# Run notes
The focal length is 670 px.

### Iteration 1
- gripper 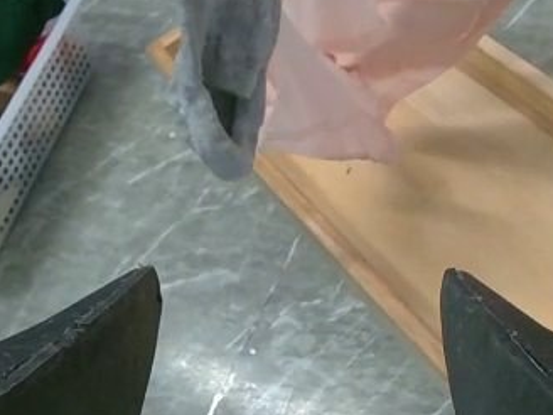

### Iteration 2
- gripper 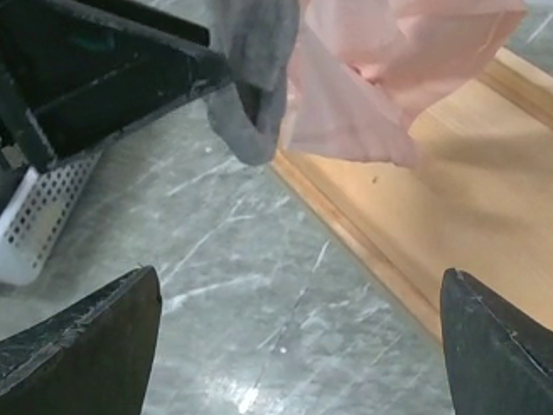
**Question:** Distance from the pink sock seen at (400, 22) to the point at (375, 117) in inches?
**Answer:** 2.9 inches

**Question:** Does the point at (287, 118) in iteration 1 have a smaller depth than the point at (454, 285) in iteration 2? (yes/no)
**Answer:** No

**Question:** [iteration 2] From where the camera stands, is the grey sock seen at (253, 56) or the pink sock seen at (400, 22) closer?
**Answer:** The grey sock

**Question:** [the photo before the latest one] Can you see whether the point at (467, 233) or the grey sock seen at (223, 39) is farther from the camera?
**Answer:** The point at (467, 233)

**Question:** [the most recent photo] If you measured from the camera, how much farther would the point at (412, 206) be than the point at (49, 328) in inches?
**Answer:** 19.3 inches

